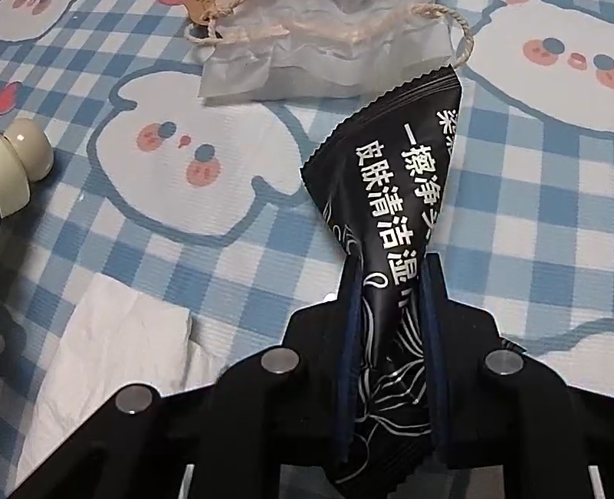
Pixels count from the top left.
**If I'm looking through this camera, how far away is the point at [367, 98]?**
It's 17.7 cm away.

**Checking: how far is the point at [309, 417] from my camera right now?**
Somewhere near 7.0 cm.

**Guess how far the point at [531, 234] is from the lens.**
About 14.6 cm from the camera.

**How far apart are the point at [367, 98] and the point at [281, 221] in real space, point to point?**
6.0 cm or so.

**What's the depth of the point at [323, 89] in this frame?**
About 17.5 cm from the camera.

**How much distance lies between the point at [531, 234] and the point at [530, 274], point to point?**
Just about 1.5 cm.

